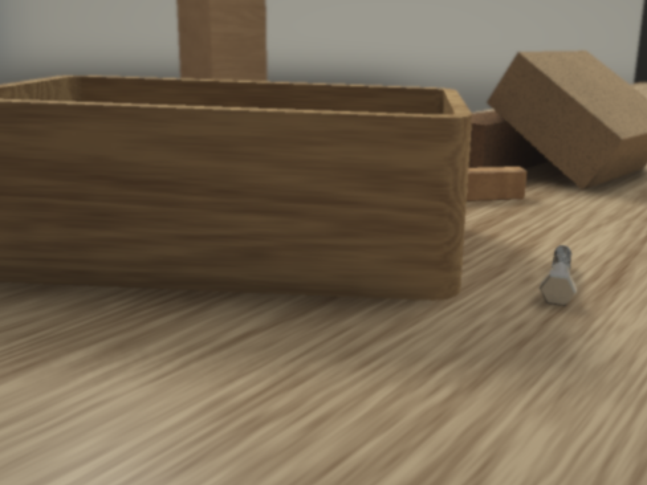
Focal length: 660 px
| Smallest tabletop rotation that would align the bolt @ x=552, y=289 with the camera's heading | 22° |
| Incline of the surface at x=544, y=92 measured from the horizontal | 90° |
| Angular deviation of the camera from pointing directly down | 71° |
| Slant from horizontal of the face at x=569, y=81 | 32° |
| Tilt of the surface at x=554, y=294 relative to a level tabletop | 90° |
